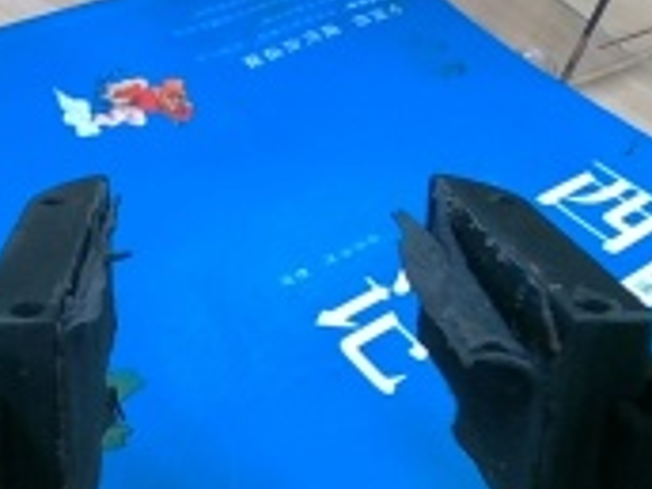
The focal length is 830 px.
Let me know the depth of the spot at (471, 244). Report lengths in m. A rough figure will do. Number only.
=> 0.09
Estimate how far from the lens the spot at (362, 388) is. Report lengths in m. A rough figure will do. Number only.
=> 0.16
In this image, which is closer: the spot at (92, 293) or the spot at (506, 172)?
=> spot at (92, 293)
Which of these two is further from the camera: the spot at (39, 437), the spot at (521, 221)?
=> spot at (521, 221)
